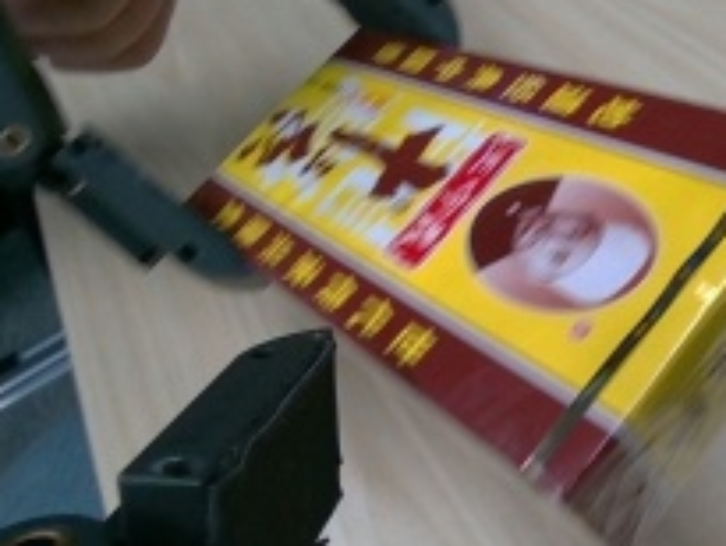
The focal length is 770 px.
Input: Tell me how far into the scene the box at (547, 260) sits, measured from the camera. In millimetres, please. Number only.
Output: 106
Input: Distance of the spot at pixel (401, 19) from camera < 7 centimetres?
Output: no
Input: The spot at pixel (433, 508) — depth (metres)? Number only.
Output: 0.182
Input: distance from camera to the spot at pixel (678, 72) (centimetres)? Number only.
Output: 23.3
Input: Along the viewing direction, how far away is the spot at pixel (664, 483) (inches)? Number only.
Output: 3.8
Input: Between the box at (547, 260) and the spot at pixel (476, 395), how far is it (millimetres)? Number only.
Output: 22
